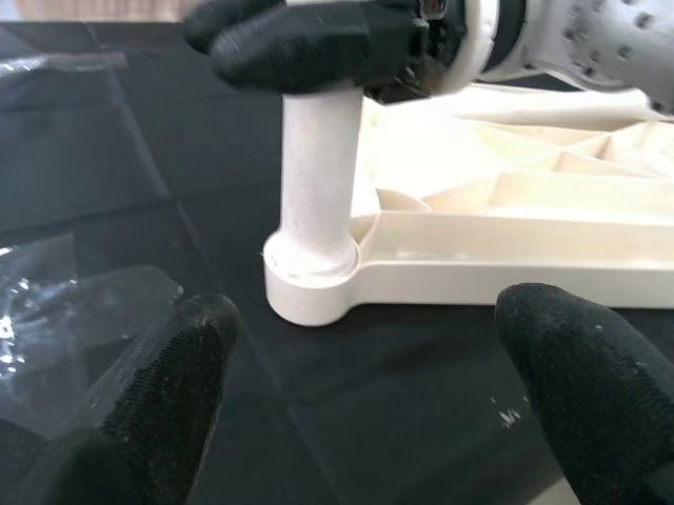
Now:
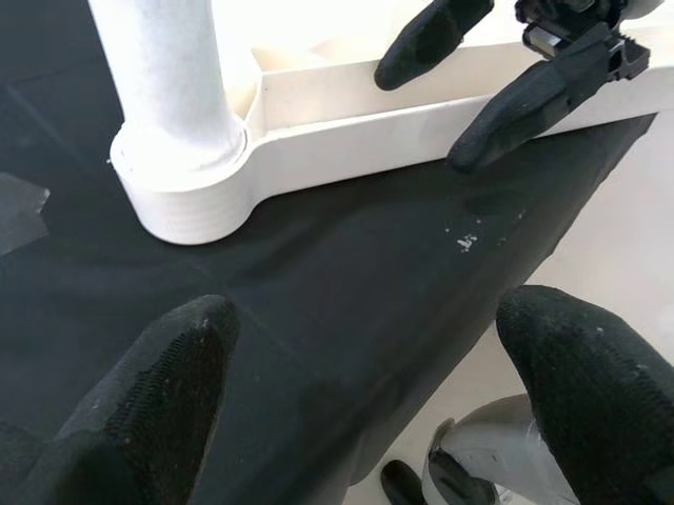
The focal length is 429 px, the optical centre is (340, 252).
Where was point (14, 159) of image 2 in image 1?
[165, 257]
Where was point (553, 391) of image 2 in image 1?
on the gripper
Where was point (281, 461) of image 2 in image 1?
out of view
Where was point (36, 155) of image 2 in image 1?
[181, 256]
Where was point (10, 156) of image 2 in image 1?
[163, 254]
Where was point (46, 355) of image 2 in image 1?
hidden
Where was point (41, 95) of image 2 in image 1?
[197, 209]
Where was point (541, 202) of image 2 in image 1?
hidden
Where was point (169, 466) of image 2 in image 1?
on the gripper
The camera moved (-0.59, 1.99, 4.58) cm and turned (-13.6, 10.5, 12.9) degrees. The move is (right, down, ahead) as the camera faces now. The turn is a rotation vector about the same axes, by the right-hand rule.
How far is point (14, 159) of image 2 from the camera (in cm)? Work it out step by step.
In image 1: (165, 257)
Lens distortion: small
Corrected for the turn = (165, 257) rotated by (13.6, -10.5, -12.9) degrees = (56, 203)
Shift in y = 203 - 159 = 44 px
Pixels from centre = 203 - 252 = -49 px
Depth = (focal length * move down - pixels from centre * move ahead) / shift = (429 * 1.99 - (-49) * 4.58) / 44 = (853.71 - (-224.42)) / 44 = 1078.13 / 44 = 24.5 cm
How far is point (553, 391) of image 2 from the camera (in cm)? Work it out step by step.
In image 1: it moves with the camera, so can't triangulate
Depth by eye: about 7.9 cm
